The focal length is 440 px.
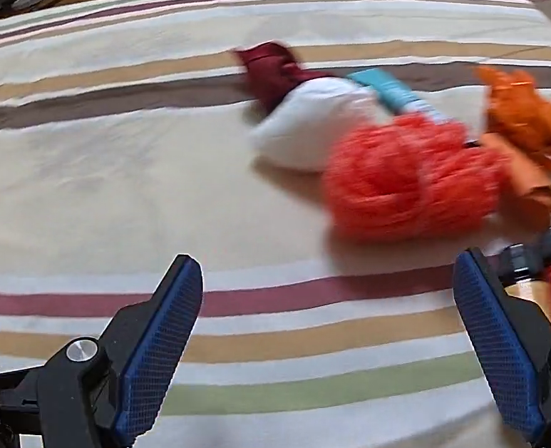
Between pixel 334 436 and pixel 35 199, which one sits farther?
pixel 35 199

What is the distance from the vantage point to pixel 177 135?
0.240m

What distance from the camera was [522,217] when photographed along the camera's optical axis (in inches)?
7.48

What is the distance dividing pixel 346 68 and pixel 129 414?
25.0 centimetres

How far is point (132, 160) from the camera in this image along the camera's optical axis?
23.0 cm

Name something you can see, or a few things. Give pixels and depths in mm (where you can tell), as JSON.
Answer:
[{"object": "red foam net", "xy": [407, 178]}, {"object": "teal tube", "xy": [389, 93], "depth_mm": 240}, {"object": "dark red scrap", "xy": [275, 71], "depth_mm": 229}, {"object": "striped tablecloth", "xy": [36, 171], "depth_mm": 229}, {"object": "white wad", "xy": [314, 125], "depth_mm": 190}]

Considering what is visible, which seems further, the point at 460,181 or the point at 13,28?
the point at 13,28

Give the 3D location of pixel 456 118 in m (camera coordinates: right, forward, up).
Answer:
(0.107, 0.237, 0.061)

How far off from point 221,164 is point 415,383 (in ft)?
0.463

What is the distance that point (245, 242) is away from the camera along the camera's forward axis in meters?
0.195

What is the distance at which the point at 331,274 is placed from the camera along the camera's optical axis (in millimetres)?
183

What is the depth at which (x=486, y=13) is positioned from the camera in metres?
0.323

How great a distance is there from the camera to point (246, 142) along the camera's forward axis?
23.3cm

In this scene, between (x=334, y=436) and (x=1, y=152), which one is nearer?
(x=334, y=436)

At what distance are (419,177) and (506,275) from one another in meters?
0.056

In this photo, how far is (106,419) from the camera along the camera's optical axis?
2.81 inches

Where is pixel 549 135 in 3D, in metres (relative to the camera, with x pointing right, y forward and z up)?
(0.140, 0.189, 0.042)
